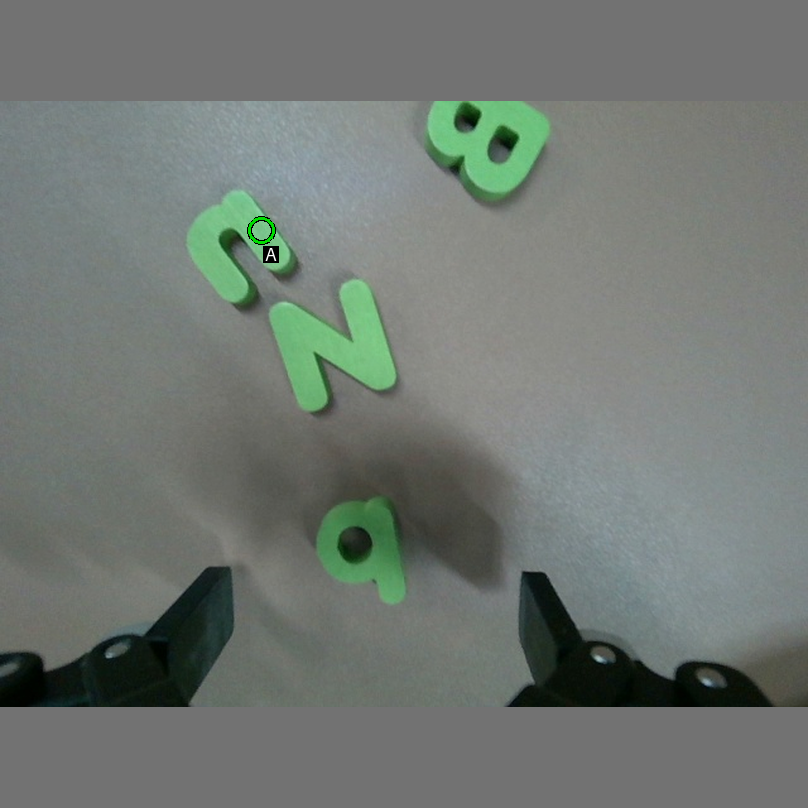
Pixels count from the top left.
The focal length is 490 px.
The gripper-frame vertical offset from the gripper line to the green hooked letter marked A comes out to 11.3 cm up.
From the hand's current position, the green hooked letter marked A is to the left.
